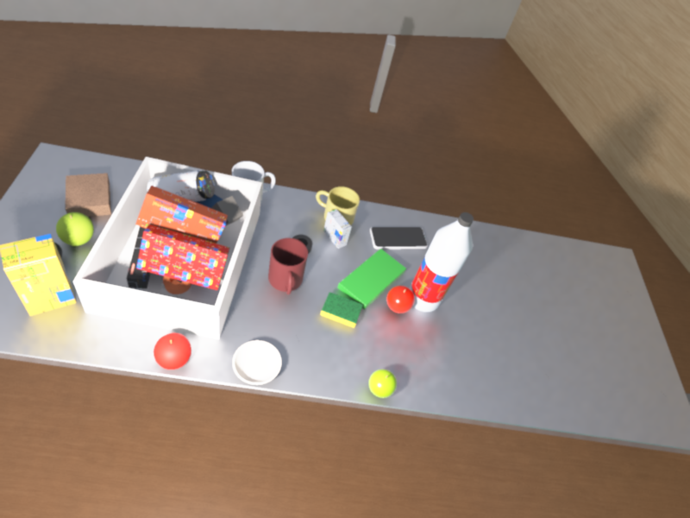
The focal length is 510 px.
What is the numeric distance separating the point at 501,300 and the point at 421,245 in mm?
263

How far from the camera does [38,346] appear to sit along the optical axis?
1075mm

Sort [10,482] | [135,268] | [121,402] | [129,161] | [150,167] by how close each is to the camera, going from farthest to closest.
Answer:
[121,402] → [10,482] → [129,161] → [150,167] → [135,268]

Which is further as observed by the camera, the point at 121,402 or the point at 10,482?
the point at 121,402

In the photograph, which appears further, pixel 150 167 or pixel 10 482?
pixel 10 482

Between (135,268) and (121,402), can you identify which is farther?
(121,402)

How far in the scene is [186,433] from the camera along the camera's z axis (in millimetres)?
1841

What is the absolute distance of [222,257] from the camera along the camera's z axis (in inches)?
44.72

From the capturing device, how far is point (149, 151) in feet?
8.782

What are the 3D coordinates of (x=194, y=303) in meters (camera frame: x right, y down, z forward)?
(-0.315, 0.093, 1.068)

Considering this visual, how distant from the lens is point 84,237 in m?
1.214

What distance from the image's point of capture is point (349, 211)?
54.46 inches

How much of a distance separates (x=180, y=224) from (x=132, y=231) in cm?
21.9

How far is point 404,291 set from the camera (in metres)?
1.253

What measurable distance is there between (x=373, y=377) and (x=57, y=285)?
702 millimetres

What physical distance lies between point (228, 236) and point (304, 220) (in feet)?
0.712

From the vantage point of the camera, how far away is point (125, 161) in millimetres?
1442

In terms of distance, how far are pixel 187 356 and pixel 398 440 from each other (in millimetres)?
1155

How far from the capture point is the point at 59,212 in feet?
4.245

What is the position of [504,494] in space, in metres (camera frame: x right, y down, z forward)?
(0.596, 0.880, 1.914)

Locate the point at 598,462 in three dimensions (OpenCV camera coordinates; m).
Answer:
(1.021, 0.819, 2.060)

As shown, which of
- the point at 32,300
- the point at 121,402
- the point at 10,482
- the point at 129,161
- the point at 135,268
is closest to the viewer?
the point at 32,300

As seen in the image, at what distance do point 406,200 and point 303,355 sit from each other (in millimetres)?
1768
